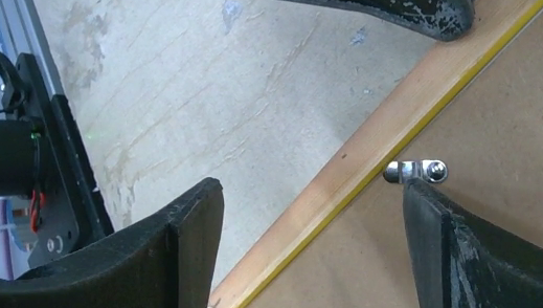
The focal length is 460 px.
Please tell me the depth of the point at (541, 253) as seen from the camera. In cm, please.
Roughly 8.1 centimeters
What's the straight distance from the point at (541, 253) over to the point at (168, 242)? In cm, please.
Roughly 7.4 centimeters
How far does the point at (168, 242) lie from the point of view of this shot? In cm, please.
Roughly 9.9 centimeters
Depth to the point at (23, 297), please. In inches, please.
Roughly 2.1 inches
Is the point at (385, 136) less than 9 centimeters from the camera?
No
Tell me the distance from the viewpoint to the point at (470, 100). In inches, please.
Roughly 5.4 inches
